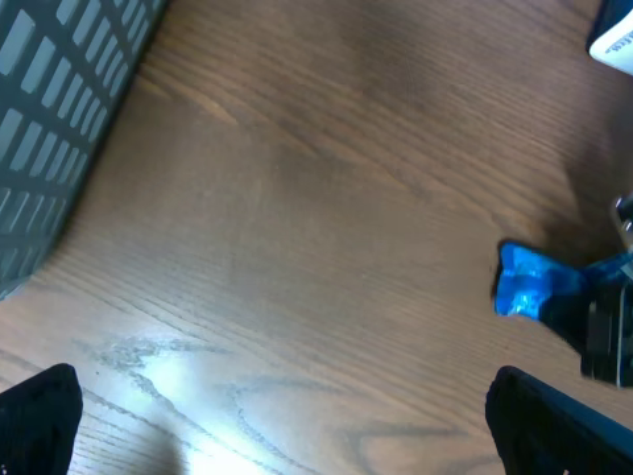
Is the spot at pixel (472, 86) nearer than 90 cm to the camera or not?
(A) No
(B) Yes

B

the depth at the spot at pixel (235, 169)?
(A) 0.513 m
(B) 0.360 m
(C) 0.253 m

B

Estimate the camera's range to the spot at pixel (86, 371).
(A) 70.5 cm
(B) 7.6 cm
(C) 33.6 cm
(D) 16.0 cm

C

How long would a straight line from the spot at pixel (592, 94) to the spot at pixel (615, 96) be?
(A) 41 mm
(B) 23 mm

B

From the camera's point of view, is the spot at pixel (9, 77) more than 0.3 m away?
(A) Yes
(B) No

B

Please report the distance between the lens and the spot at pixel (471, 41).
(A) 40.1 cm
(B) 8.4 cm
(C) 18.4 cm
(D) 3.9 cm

A

